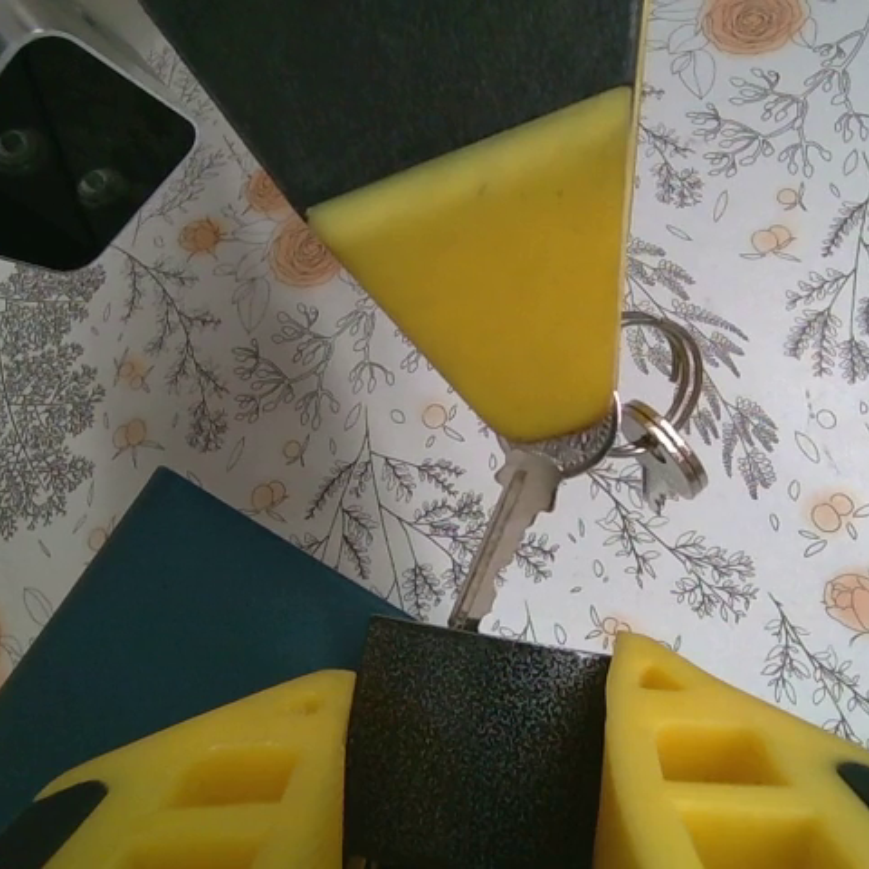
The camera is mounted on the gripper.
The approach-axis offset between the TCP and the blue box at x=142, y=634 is 16 millimetres.
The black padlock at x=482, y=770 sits 13 millimetres from the gripper's fingertips.
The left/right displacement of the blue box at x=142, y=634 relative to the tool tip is 51 millimetres left.
